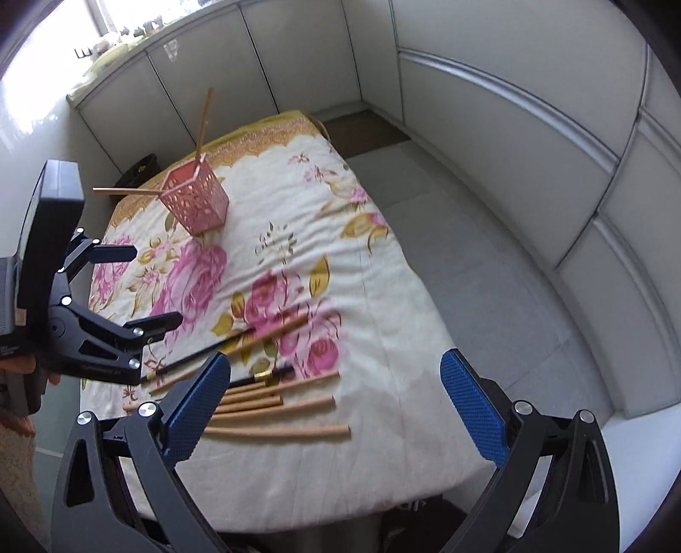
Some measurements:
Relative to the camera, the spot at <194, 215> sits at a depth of 36 cm.
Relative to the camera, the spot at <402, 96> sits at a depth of 74 cm.
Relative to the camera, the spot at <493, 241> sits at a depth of 63 cm.
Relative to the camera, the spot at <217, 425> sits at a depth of 22 cm.
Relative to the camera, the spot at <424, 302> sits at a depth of 25 cm.
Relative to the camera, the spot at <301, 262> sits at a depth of 31 cm.
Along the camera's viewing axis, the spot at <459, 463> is 17 cm out.
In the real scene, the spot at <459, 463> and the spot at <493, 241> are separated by 63 cm, point to point.
